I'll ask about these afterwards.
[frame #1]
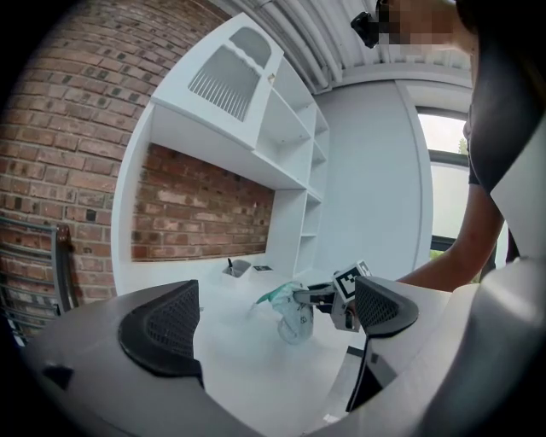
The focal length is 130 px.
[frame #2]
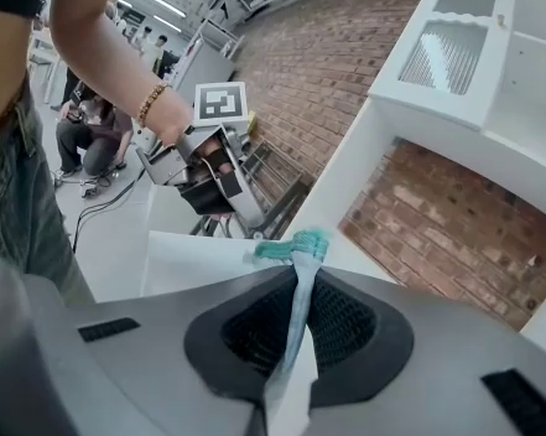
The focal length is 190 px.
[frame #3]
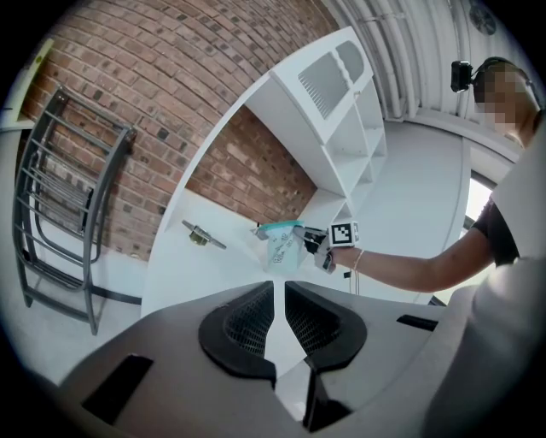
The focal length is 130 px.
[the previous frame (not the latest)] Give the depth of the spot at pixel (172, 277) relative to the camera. From the lens, the spot at pixel (172, 277) is about 0.324 meters away.
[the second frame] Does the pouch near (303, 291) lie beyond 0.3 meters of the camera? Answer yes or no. no
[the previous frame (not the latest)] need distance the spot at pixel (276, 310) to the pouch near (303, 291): distance from the spot at pixel (276, 310) to the pouch near (303, 291) is roughly 0.021 meters
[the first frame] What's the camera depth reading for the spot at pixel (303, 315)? The depth at the spot at pixel (303, 315) is 0.273 meters.
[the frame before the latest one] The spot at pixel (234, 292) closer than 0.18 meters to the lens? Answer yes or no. yes
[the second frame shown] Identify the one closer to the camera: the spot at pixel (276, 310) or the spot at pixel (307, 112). Looking at the spot at pixel (276, 310) and the spot at pixel (307, 112), the camera sits closer to the spot at pixel (276, 310).
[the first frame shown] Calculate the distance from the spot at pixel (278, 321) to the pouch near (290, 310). The distance from the spot at pixel (278, 321) to the pouch near (290, 310) is 0.106 meters.
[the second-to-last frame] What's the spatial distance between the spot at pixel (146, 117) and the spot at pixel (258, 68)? Taking depth into account, the spot at pixel (146, 117) and the spot at pixel (258, 68) are 1.940 meters apart.
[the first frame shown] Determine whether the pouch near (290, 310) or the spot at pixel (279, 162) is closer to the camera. Of the pouch near (290, 310) and the spot at pixel (279, 162), the lower depth value goes to the pouch near (290, 310).
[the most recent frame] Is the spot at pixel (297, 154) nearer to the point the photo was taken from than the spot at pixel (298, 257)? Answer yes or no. no
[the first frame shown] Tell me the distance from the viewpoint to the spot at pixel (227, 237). The camera sees the spot at pixel (227, 237) at a depth of 0.690 meters.
